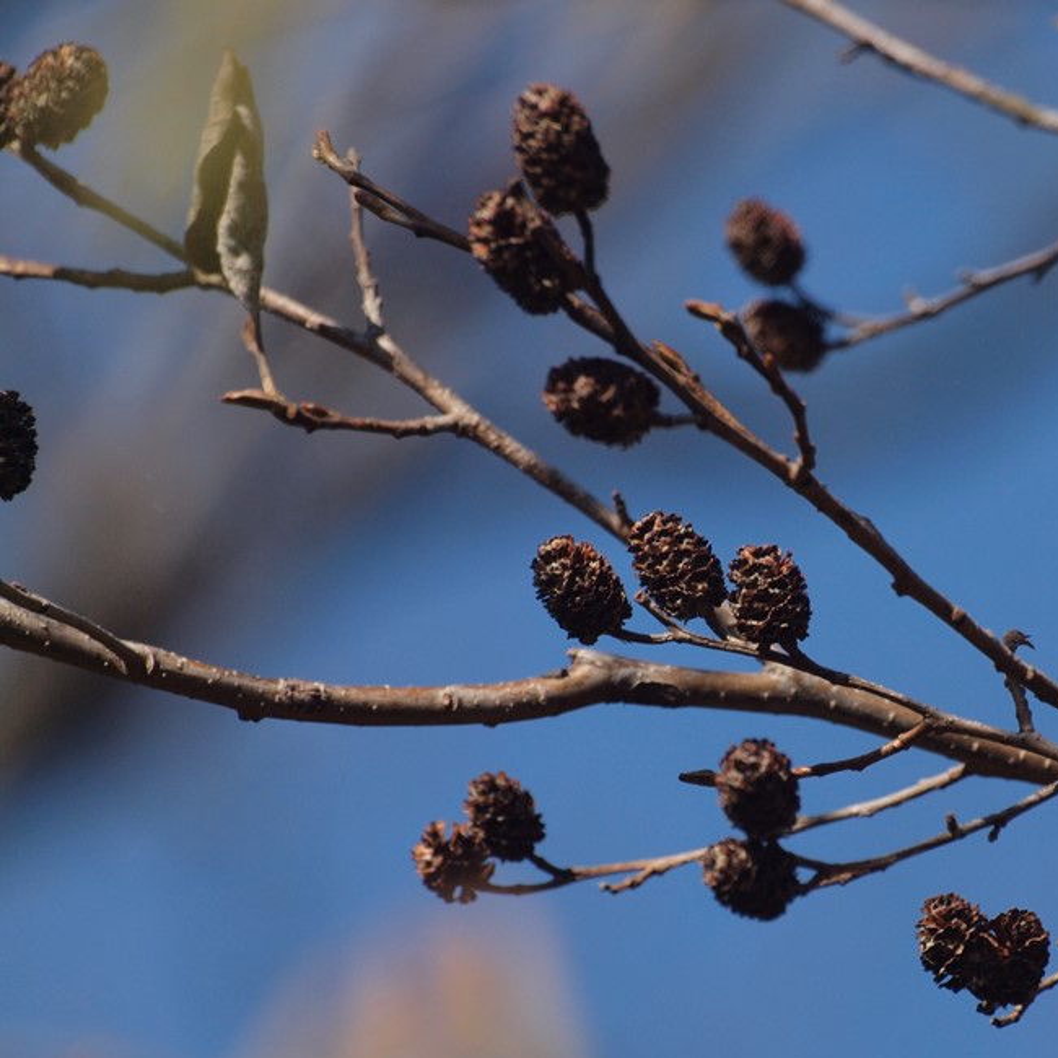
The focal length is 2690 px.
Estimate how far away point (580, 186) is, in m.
0.34
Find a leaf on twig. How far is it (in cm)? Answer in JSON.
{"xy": [231, 189], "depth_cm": 39.6}
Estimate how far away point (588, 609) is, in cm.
36.7
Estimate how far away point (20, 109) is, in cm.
39.2
